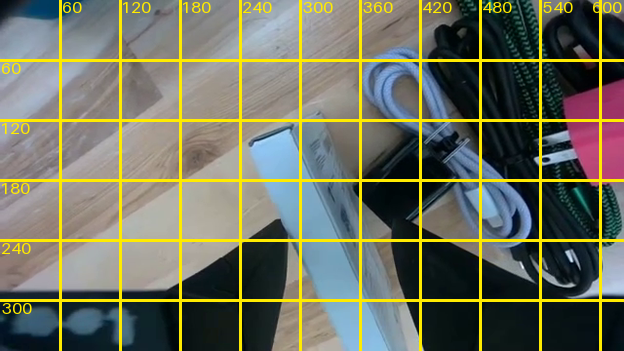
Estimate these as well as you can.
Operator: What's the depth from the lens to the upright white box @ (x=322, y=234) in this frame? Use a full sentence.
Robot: From the viewpoint of this photo, the upright white box @ (x=322, y=234) is 9.5 cm away.
